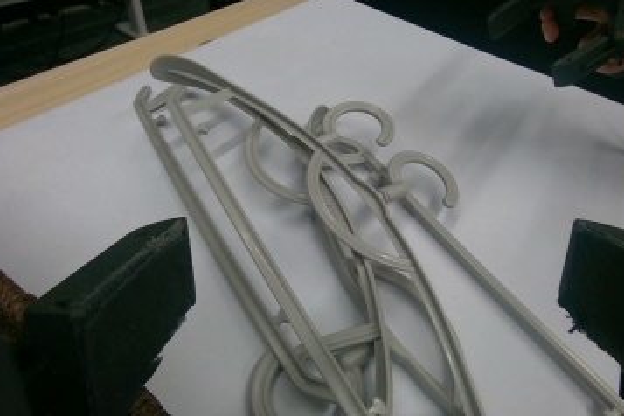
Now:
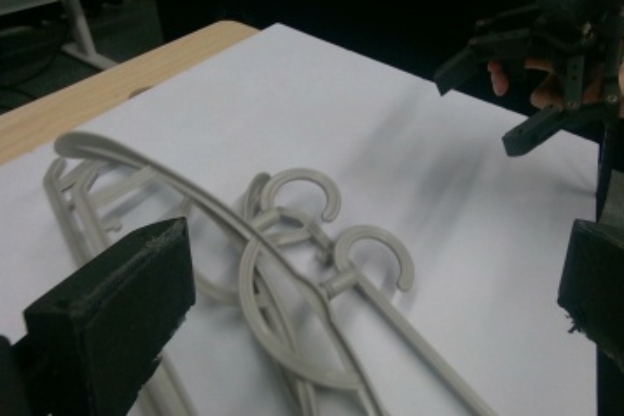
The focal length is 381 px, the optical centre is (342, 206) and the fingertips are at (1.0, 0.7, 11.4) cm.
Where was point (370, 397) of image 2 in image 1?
[421, 281]
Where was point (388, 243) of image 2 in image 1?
[435, 169]
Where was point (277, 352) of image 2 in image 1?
[344, 234]
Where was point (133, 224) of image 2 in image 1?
[211, 141]
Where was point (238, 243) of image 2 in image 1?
[304, 157]
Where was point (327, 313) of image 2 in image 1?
[384, 212]
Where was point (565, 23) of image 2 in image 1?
out of view
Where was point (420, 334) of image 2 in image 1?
[462, 246]
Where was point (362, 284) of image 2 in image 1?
[411, 200]
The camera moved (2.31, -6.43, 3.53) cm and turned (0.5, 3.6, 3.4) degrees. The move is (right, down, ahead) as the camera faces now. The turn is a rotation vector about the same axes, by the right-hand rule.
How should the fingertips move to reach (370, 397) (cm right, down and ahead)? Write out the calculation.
Match in image 1: (421, 281)
Lens distortion: small
Corrected for the turn = (421, 281) rotated by (-0.5, -3.6, -3.4) degrees = (401, 280)
Parallax in y = 280 - 397 = -117 px
Pixels from centre = 280 - 206 = 74 px
Depth = (focal length * move down - pixels from centre * move ahead) / parallax = (381 * (-6.43) - 74 * 3.53) / (-117) = (-2449.83 - 261.22) / (-117) = -2711.05 / (-117) = 23.2 cm
Right of the camera = (x - centre x) * depth / focal length = (370 - 342) * 23.2 / 381 = 1.7 cm
Down from the camera = (y - centre y) * depth / focal length = (397 - 206) * 23.2 / 381 = 11.6 cm
From the fingertips = (right, down, depth) - fingertips = (1.7, 11.6, 23.2) - (1.0, 0.7, 11.4) = (0.7, 10.9, 11.8) cm
Between the fingers? no
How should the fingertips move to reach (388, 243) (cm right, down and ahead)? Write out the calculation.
Match in image 1: (435, 169)
Lens distortion: small
Corrected for the turn = (435, 169) rotated by (-0.5, -3.6, -3.4) degrees = (408, 168)
Parallax in y = 168 - 243 = -75 px
Pixels from centre = 168 - 206 = -38 px
Depth = (focal length * move down - pixels from centre * move ahead) / parallax = (381 * (-6.43) - (-38) * 3.53) / (-75) = (-2449.83 - (-134.14)) / (-75) = -2315.69 / (-75) = 30.9 cm
Right of the camera = (x - centre x) * depth / focal length = (388 - 342) * 30.9 / 381 = 3.7 cm
Down from the camera = (y - centre y) * depth / focal length = (243 - 206) * 30.9 / 381 = 3.0 cm
From the fingertips = (right, down, depth) - fingertips = (3.7, 3.0, 30.9) - (1.0, 0.7, 11.4) = (2.7, 2.3, 19.5) cm
Between the fingers? no
